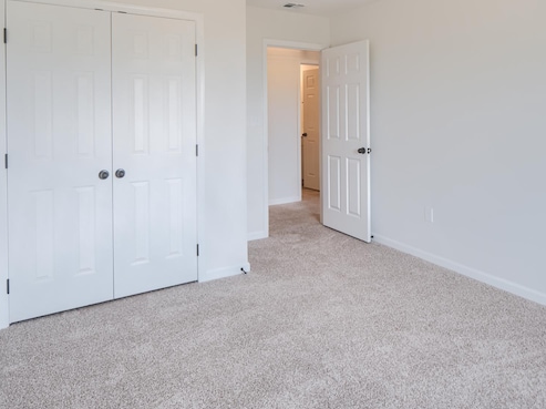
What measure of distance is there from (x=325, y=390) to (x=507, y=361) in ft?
3.31

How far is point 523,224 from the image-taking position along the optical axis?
9.85 feet

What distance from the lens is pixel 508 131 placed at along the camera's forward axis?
302 cm

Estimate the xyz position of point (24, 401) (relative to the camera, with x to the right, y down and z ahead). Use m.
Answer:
(-1.13, 0.89, 2.03)

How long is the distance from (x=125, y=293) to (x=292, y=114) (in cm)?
427

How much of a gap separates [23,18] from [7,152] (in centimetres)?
84

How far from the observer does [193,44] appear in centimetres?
320

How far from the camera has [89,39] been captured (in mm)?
2848

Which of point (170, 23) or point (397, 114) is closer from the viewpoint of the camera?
point (170, 23)

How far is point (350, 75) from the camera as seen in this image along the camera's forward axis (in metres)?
4.38

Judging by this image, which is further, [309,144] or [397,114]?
[309,144]

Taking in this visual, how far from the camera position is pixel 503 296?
3.05 meters

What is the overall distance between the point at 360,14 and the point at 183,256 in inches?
121

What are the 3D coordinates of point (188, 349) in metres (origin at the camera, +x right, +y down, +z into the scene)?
(-0.47, 0.81, 2.46)

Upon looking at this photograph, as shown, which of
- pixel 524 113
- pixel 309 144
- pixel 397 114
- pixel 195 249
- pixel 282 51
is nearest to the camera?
pixel 524 113

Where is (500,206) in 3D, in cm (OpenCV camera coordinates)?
(173, 2, 315)

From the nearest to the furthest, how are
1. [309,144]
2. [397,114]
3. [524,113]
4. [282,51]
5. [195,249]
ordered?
1. [524,113]
2. [195,249]
3. [397,114]
4. [282,51]
5. [309,144]

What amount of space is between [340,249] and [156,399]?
8.39 ft

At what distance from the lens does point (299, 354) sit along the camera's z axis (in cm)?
236

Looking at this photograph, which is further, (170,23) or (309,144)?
(309,144)

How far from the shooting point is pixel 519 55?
288 cm

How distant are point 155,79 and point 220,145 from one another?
27.8 inches

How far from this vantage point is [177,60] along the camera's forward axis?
10.4ft
